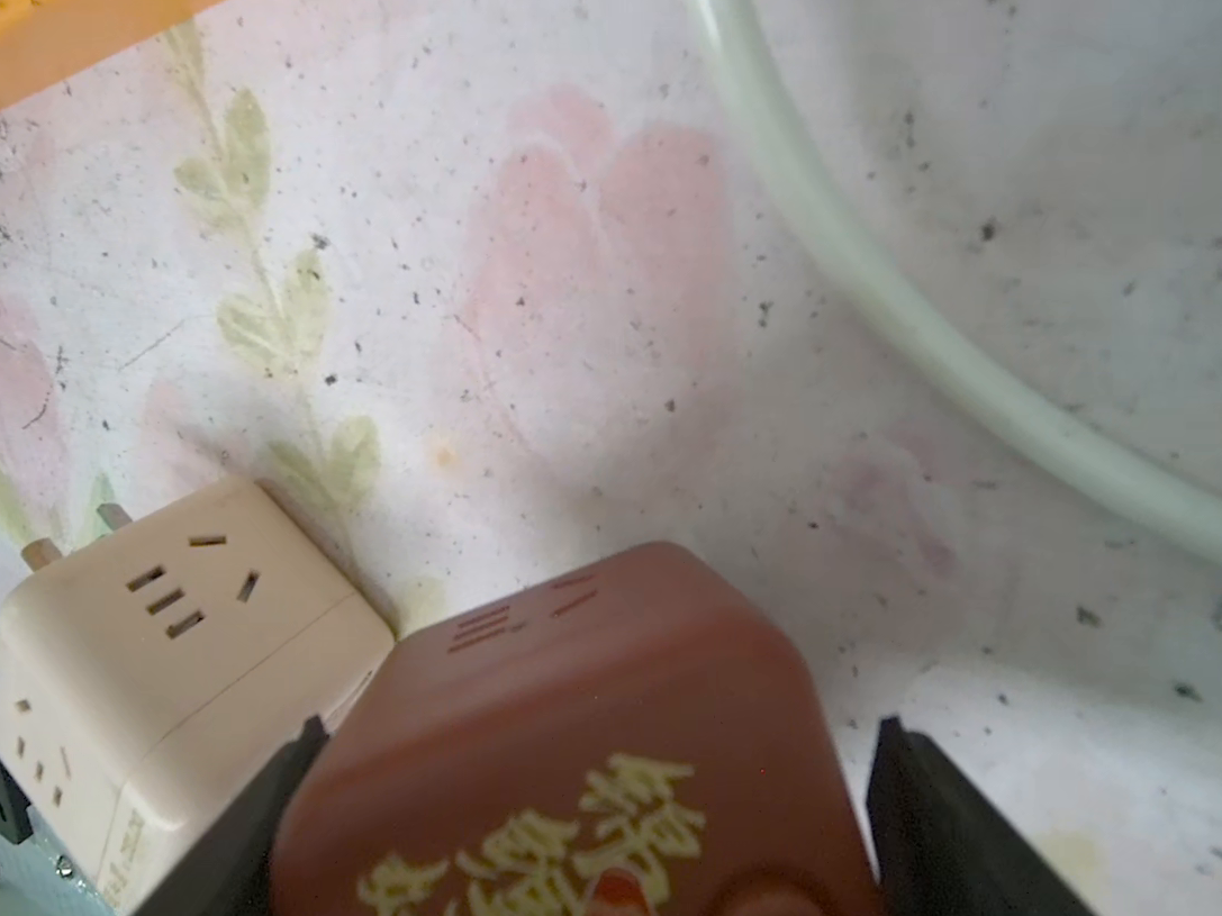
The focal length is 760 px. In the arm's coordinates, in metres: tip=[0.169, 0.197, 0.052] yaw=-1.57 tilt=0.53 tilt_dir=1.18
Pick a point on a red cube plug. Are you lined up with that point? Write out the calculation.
Red cube plug: pixel (580, 740)
Spot straight below the gripper: (723, 593)
Offset right in the image ~ 0.009 m (as if seen from straight overhead; perspective puts the point's pixel left of the landing spot)
Offset up in the image ~ 0.025 m (as if seen from straight overhead; perspective puts the point's pixel below the landing spot)
Image right, in the arm's axes = (cos(yaw), sin(yaw)) = (cos(-1.57), sin(-1.57)) = (0.001, -1.000)
Image up, in the arm's axes = (-sin(yaw), cos(yaw)) = (1.000, 0.001)
Move = offset right * image right + offset up * image up = 0.009 * (0.001, -1.000) + 0.025 * (1.000, 0.001) = (0.025, -0.009) m
Target = tip + move = (0.169, 0.197) + (0.025, -0.009) = (0.194, 0.188) m
Length of the move = sqrt(0.025**2 + (-0.009)**2) = 0.027 m
Lined up (within 0.02 m)? 0.027 >= 0.02, so no
